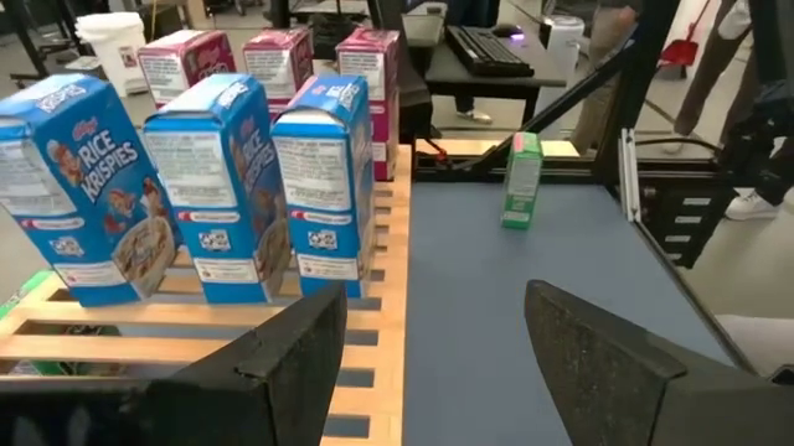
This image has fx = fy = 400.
[INFO] forward distance from the gripper tips along the approach axis to the blue cereal box @ (83, 200): 10.7 cm
[INFO] end effector to the pink Raisin Bran box @ (189, 55) axial: 24.3 cm
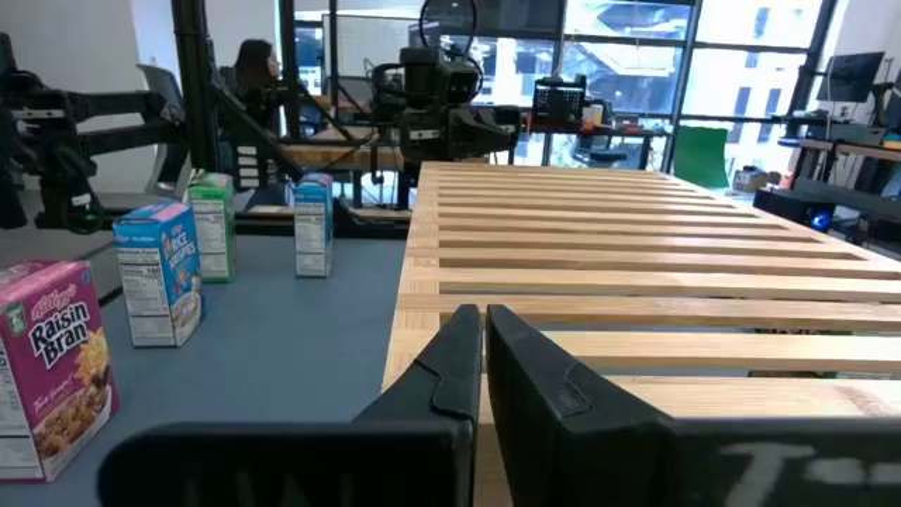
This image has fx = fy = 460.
[INFO] forward distance from the gripper tips along the approach axis to the pink Raisin Bran box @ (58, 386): 14.4 cm
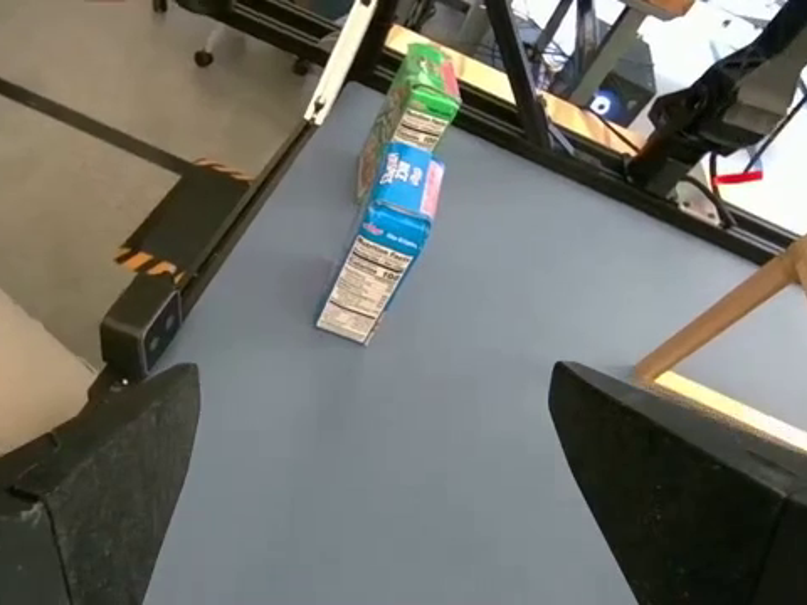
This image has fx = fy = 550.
[INFO] forward distance from the gripper tips along the approach axis to the green cereal box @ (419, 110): 34.8 cm
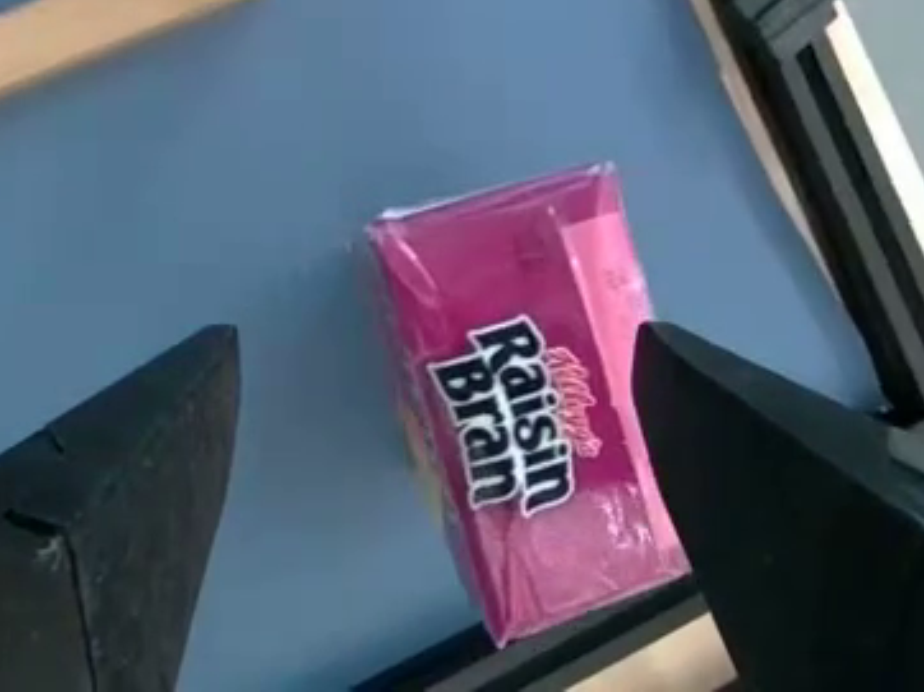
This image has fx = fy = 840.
[INFO] forward distance from the gripper tips along the approach axis to the pink Raisin Bran box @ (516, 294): 2.2 cm
